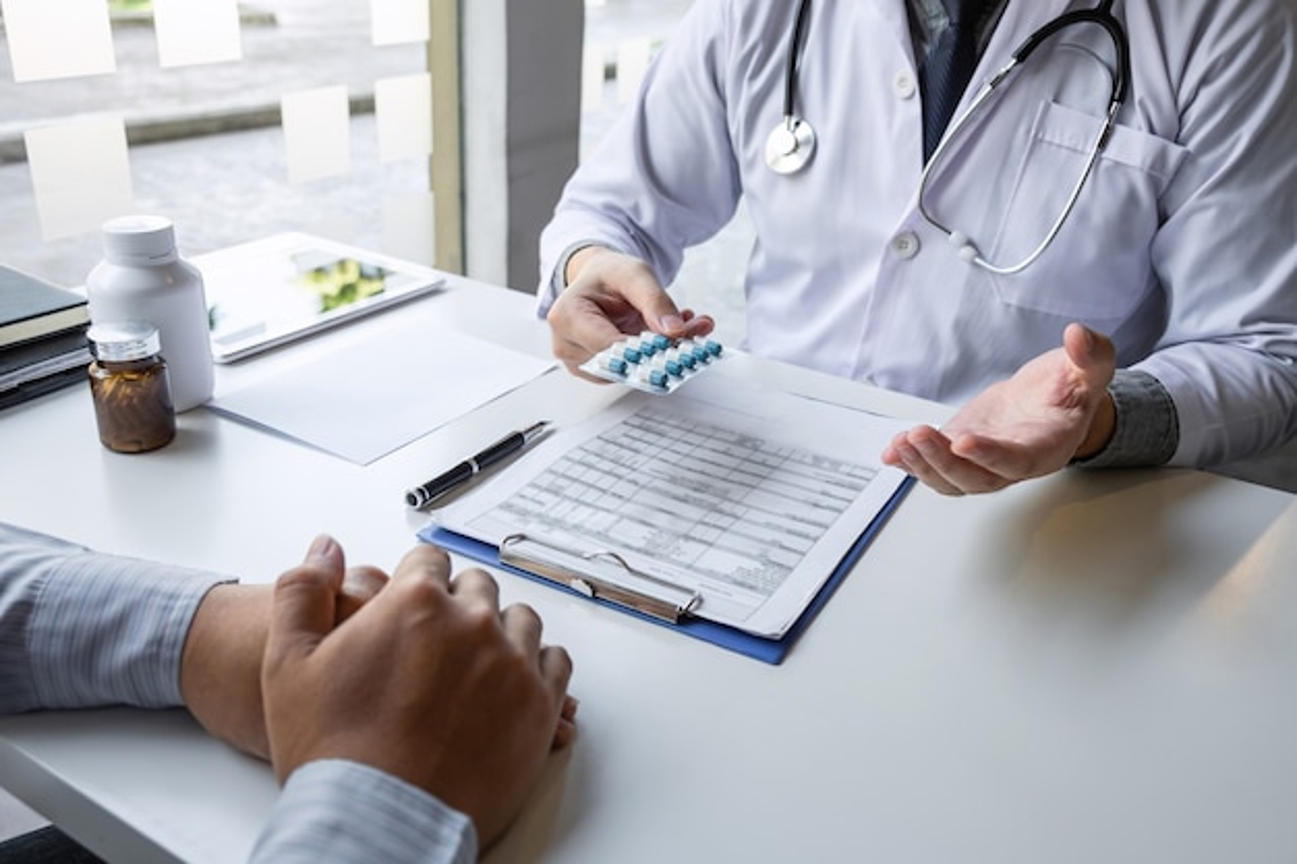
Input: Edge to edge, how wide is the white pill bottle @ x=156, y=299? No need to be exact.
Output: Just about 8 centimetres.
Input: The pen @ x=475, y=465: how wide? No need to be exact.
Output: Best guess: 1 centimetre.
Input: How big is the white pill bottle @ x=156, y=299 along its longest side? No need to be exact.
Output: I'd guess 13 centimetres.
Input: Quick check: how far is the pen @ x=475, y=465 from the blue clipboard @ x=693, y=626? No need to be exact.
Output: I'd say 20 centimetres.
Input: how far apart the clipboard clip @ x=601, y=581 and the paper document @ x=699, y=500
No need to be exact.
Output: Around 11 centimetres.
